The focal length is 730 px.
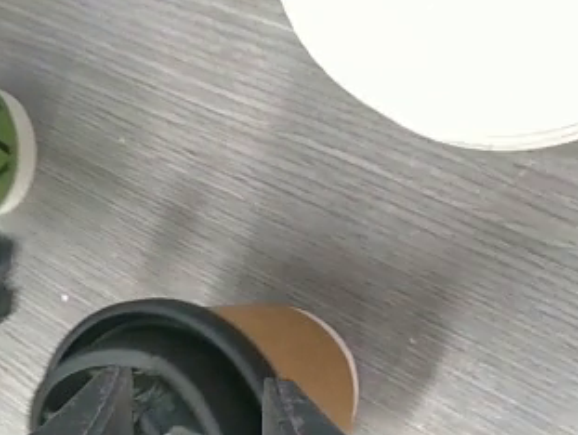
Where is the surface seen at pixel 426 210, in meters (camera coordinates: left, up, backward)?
(-0.047, 0.002, -0.260)

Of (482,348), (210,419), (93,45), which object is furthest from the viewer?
(93,45)

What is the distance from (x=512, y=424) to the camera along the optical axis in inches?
9.83

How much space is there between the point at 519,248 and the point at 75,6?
0.683 ft

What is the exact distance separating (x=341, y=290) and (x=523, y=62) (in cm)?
15.2

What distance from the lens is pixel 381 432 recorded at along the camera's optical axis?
26.8 cm

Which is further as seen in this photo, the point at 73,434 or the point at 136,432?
the point at 136,432

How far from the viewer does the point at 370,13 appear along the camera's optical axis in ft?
0.471

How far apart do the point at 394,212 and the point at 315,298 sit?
0.044m

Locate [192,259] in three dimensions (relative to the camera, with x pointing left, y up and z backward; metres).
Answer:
(0.040, -0.017, -0.299)

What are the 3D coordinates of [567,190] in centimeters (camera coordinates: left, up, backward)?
(-8.7, 0.8, -24.2)

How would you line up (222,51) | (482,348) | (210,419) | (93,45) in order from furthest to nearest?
(93,45) → (222,51) → (482,348) → (210,419)

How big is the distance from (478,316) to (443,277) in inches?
0.70

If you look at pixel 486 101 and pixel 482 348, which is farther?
pixel 482 348

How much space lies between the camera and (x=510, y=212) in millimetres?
249

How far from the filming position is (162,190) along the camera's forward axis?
0.303 metres

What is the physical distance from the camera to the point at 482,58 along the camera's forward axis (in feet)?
0.445

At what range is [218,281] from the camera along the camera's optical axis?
29.4 cm

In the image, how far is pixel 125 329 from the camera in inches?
7.82

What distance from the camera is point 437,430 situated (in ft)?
0.852

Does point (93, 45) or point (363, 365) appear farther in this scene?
point (93, 45)

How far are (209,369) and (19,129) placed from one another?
0.185m

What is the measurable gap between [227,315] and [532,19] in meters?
0.124
